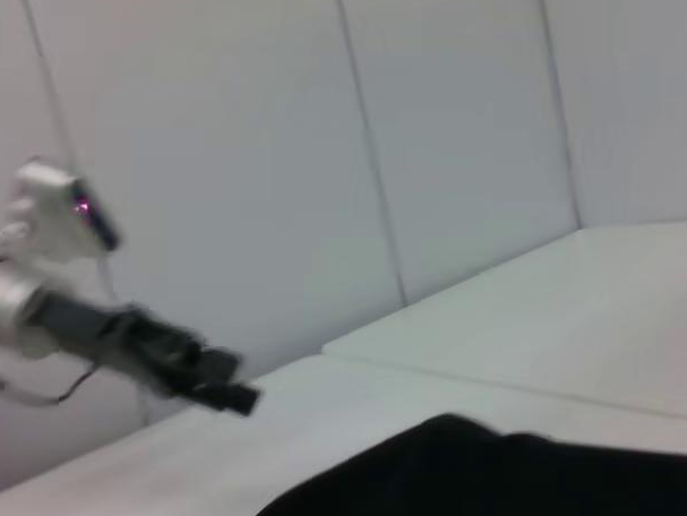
By how much does the camera's distance to the spot at pixel 100,506 exceed its distance to the spot at pixel 578,449?
A: 28.6cm
B: 2.7cm
C: 6.0cm
D: 13.1cm
D
Please tell me the depth of the spot at pixel 328,362 as seen from the camera.
A: 167.8cm
B: 83.2cm
C: 41.2cm
B
Tell me how far into the scene the spot at pixel 457,87 sits, measured from the camera.
A: 54.5cm
B: 103.9cm
B
